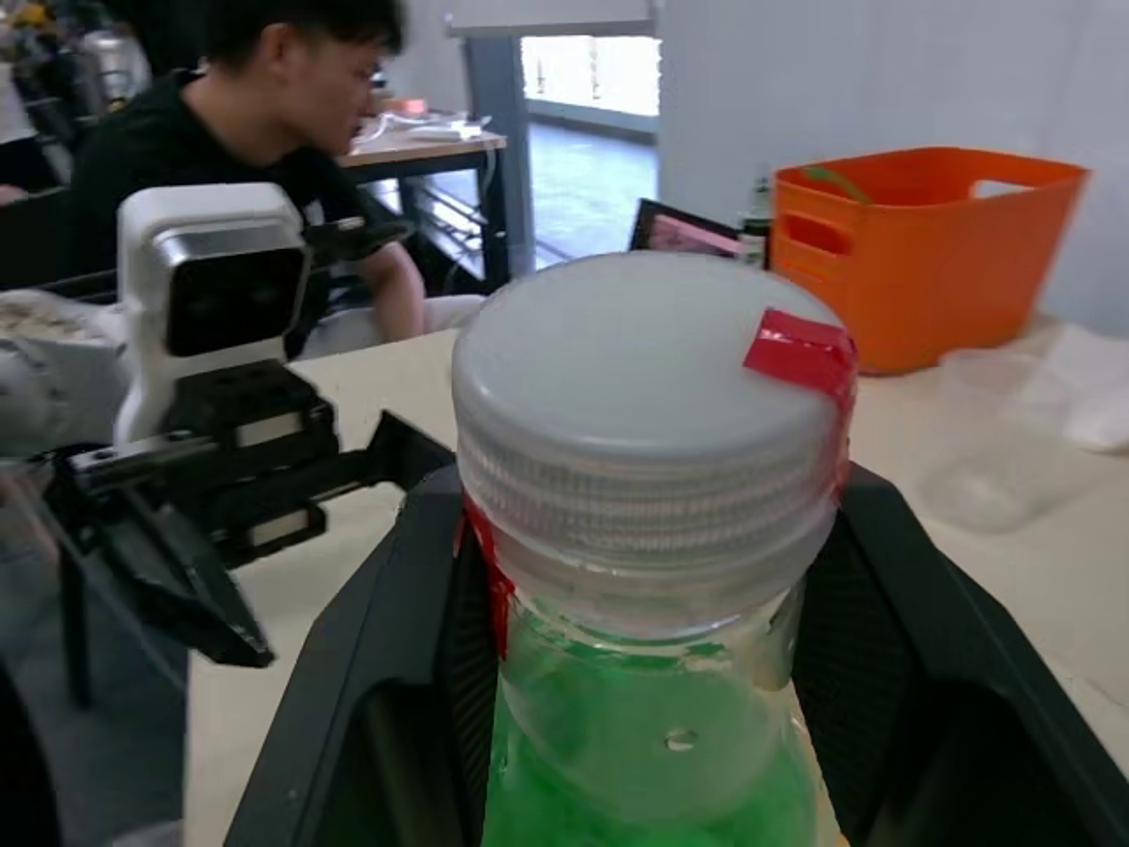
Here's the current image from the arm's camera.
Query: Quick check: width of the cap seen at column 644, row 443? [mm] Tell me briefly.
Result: The width across the cap seen at column 644, row 443 works out to 33 millimeters.
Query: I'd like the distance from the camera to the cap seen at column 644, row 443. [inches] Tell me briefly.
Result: Measured from the camera, the cap seen at column 644, row 443 is 2.2 inches away.
